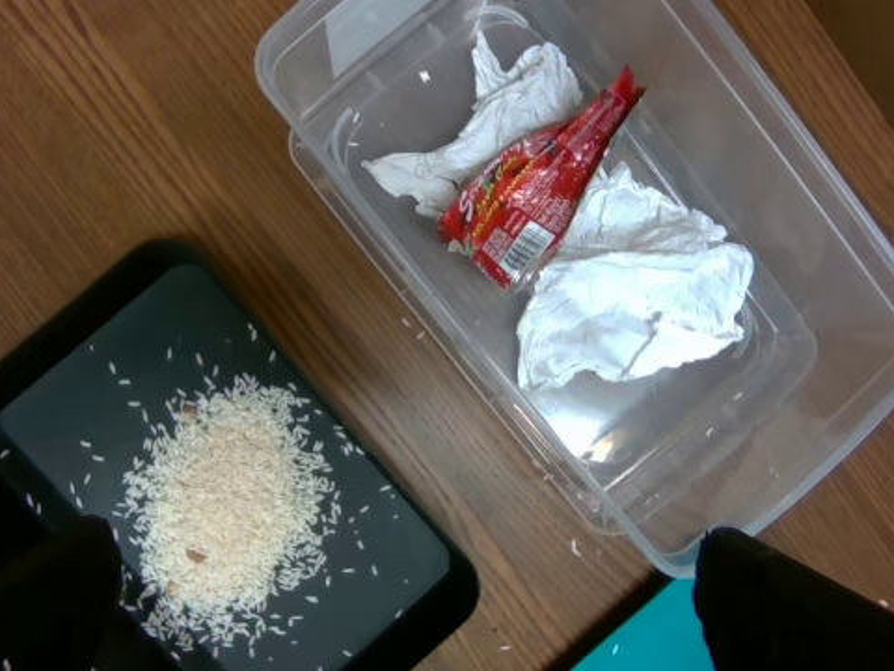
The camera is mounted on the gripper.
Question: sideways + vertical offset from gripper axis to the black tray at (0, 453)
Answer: 0.235 m to the left; 0.139 m down

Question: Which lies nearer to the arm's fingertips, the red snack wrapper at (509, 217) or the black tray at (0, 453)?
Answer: the red snack wrapper

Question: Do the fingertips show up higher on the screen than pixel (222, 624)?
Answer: yes

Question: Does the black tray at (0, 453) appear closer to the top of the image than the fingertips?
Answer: yes

